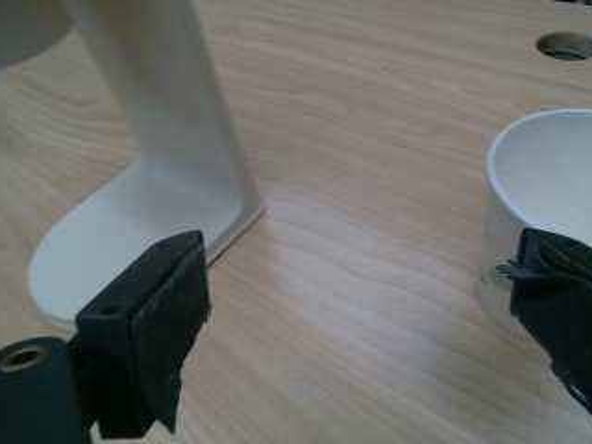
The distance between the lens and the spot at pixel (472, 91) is 30.1 cm.
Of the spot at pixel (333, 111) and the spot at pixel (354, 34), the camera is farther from the spot at pixel (354, 34).
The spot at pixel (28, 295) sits 24.0 cm from the camera.
